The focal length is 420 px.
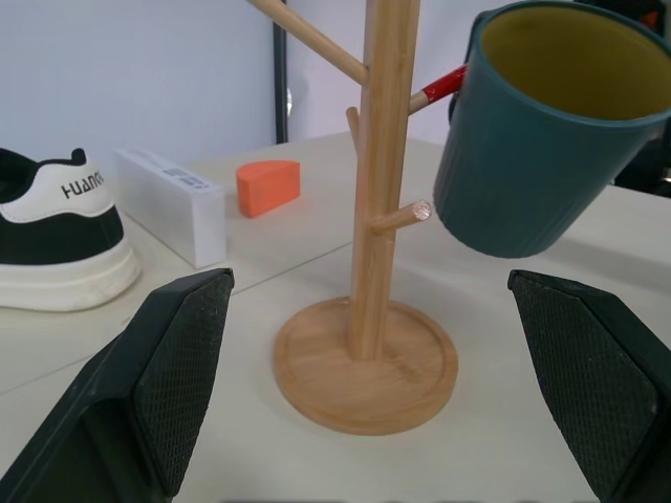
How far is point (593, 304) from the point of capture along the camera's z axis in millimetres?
74

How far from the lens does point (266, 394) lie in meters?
0.256

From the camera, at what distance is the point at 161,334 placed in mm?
65

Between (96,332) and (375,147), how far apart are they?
244 millimetres

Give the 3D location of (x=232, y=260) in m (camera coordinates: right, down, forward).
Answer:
(-0.100, 0.006, 0.399)

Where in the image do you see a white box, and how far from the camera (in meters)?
(172, 204), 0.385 meters

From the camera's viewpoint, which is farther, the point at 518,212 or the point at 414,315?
the point at 414,315

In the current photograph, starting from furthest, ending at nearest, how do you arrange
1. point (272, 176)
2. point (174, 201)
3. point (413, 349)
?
point (272, 176) → point (174, 201) → point (413, 349)

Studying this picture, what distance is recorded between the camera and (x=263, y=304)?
337mm

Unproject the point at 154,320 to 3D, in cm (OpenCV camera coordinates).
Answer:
(-3.0, 1.1, 6.8)

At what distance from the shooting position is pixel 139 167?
0.417 m

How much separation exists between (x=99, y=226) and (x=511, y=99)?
29.3cm

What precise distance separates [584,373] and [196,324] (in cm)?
7.1

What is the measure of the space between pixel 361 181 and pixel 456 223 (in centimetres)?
5.4

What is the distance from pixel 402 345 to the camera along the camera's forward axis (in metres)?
0.284

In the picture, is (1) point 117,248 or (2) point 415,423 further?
(1) point 117,248

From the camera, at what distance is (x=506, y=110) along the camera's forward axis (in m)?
0.152

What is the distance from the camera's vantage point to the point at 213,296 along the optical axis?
0.087m
